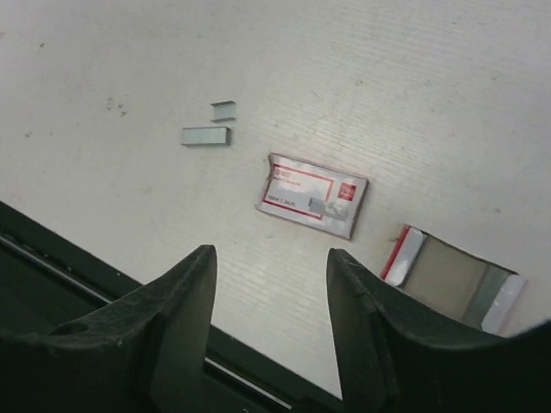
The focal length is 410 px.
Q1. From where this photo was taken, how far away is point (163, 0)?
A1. Around 0.319 metres

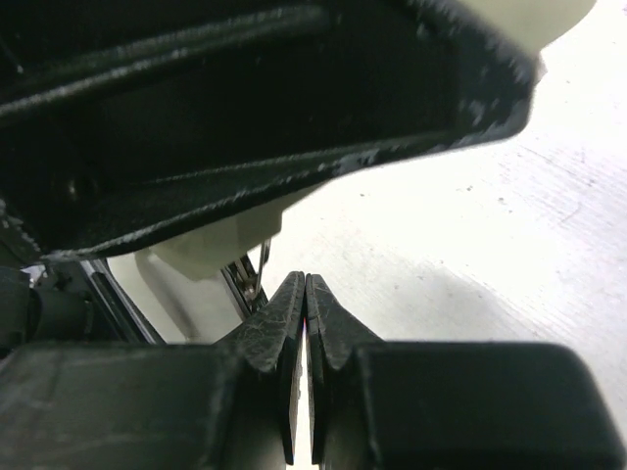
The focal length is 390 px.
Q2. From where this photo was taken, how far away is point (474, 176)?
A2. Around 0.294 metres

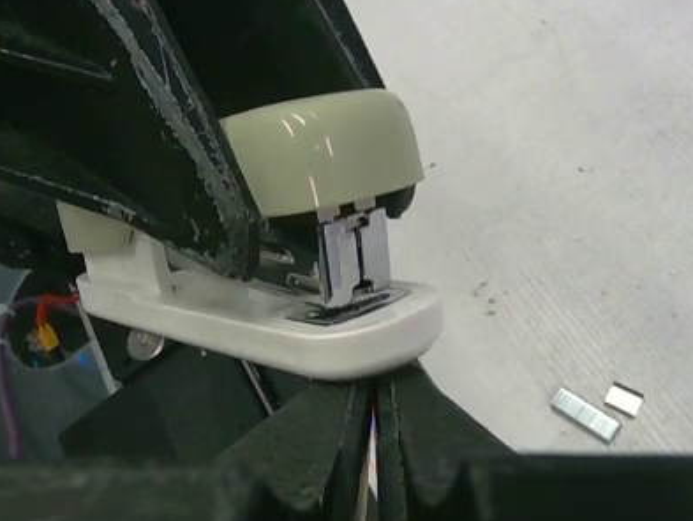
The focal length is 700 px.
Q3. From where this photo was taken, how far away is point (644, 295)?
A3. Around 0.381 metres

